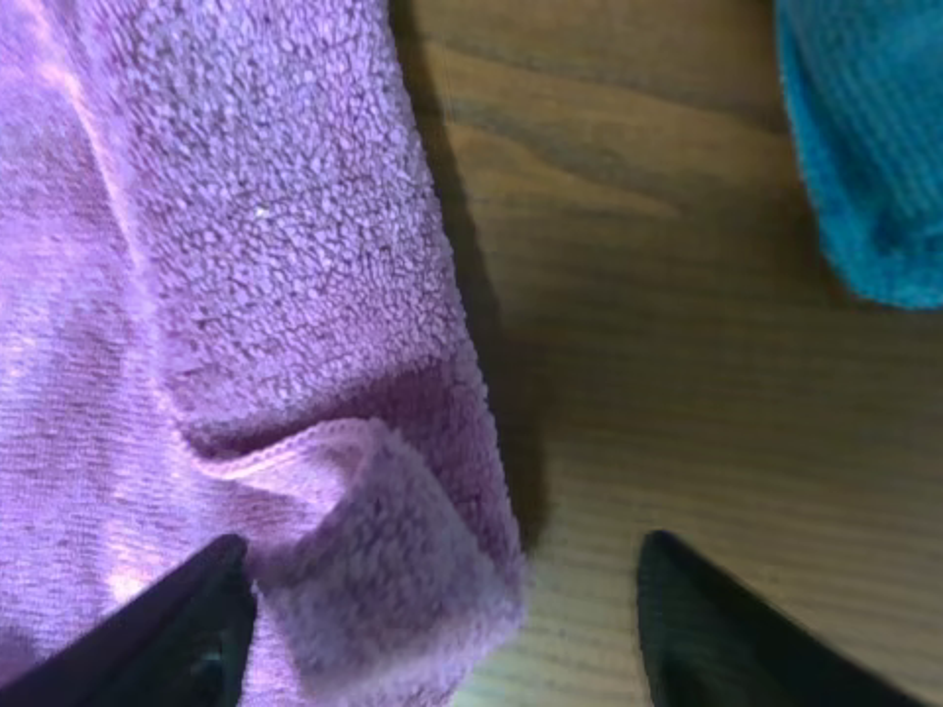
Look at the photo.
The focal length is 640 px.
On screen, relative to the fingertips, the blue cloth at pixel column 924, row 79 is higher.
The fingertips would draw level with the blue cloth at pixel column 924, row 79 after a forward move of 3.9 cm.
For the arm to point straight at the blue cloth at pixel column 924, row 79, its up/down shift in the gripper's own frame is 6.9 cm up.
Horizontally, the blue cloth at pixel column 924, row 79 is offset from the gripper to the right.
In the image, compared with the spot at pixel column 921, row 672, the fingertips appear higher.
